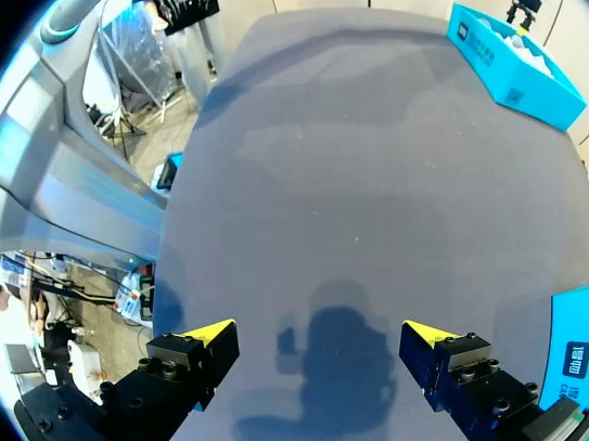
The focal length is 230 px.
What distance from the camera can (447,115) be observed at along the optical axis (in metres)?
0.309

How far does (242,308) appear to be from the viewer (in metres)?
0.270

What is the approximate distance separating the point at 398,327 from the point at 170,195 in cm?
40.4

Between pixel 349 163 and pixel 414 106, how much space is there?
180mm

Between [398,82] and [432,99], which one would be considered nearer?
[432,99]

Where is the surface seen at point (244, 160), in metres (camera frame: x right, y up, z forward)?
(-0.080, 0.095, 0.349)

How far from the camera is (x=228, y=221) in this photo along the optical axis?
31.6 cm

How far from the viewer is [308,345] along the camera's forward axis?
23.9 cm

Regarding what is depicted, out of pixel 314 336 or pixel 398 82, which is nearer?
pixel 314 336

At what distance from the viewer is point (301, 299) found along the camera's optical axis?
25.9 cm

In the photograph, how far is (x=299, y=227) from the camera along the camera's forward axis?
0.291 m

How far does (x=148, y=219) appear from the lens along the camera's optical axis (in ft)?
1.989

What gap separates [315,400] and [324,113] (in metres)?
0.422

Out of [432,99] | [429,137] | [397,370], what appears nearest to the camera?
[397,370]

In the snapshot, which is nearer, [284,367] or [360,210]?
[284,367]

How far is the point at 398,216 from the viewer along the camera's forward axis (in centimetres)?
26.8

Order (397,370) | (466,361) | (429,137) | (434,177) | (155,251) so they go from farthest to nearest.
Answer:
(155,251) > (429,137) > (434,177) > (397,370) > (466,361)

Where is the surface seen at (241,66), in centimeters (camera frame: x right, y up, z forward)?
(-14.4, 38.9, 47.1)

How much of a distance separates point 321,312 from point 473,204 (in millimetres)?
258

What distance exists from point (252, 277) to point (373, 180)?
0.673 feet

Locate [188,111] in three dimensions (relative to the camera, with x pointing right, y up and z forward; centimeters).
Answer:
(-94.6, 96.8, 168.5)

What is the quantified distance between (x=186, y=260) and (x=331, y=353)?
0.788ft

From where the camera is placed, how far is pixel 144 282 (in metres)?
0.822
